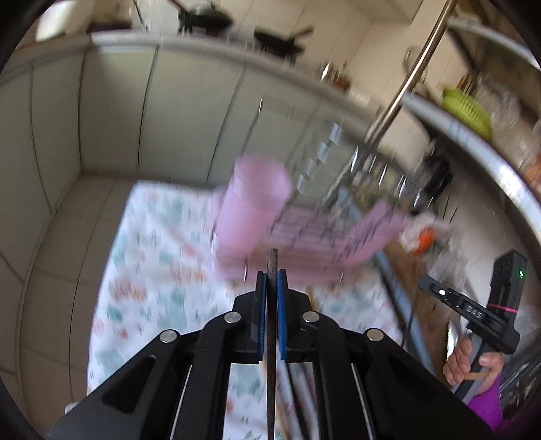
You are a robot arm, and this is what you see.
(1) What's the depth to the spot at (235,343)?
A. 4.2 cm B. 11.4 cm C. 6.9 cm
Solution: C.
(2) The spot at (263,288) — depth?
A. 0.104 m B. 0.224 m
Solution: A.
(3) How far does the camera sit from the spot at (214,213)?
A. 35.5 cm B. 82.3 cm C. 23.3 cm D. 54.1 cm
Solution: A.
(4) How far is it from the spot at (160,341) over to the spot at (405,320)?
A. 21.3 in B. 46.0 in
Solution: A.
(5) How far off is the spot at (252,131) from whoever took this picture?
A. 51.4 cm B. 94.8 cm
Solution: B.
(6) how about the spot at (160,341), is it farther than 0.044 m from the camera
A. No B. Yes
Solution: B.
